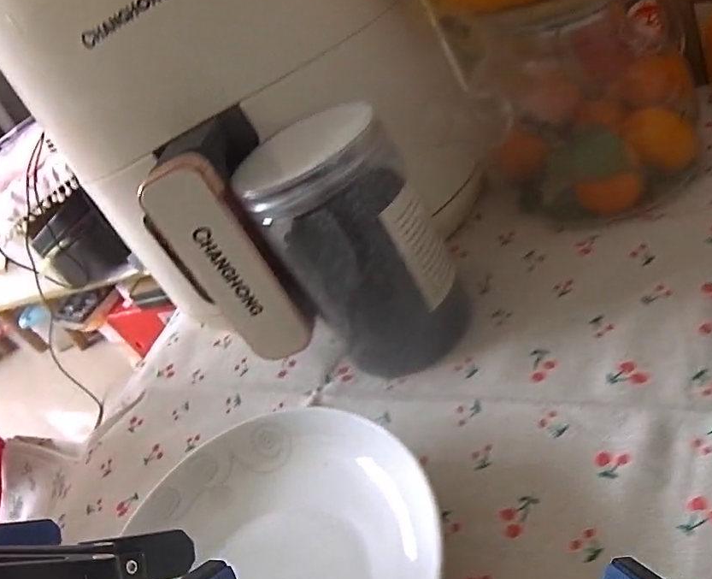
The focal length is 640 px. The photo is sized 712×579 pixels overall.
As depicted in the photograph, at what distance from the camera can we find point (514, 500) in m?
0.231

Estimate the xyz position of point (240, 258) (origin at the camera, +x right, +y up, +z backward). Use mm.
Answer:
(-53, 15, -293)

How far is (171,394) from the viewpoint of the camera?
405mm

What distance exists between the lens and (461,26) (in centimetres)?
32.1

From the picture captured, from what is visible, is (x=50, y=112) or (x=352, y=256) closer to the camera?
(x=352, y=256)

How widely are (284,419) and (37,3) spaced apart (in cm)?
24.9

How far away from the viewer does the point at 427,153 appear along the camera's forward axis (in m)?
0.337

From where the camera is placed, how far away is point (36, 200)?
91.2 centimetres

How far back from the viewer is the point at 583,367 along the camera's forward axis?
0.266m

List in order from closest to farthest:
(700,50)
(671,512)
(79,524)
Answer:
(671,512) → (79,524) → (700,50)

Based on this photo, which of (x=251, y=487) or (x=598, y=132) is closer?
(x=251, y=487)

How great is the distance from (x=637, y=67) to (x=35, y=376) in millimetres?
1482

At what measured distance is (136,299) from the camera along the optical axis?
1.020 m

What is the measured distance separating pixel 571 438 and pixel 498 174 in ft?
0.609

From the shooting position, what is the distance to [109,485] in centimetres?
36.6

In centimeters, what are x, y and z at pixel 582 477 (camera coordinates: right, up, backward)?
(8.6, -7.0, -22.4)

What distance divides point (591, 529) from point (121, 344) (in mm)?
1165
